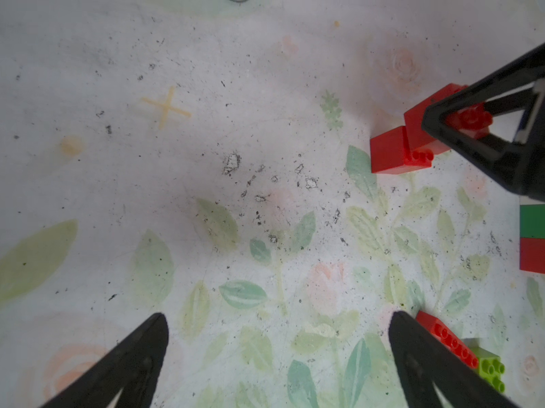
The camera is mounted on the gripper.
Taking depth into account, the surface at x=472, y=387 and the surface at x=407, y=242 are nineteen centimetres apart.
In camera coordinates, the surface at x=472, y=387 has a depth of six centimetres.
Straight-line distance, the surface at x=68, y=379 to the surface at x=525, y=215: forty-seven centimetres.
The distance from the camera to the surface at x=525, y=215 comes out to twenty-seven centimetres.
Between the surface at x=137, y=389 and the surface at x=275, y=165, the lens is nearest to the surface at x=137, y=389.
Checking the surface at x=407, y=242 against the surface at x=68, y=379, the farther from the camera turns out to be the surface at x=407, y=242.
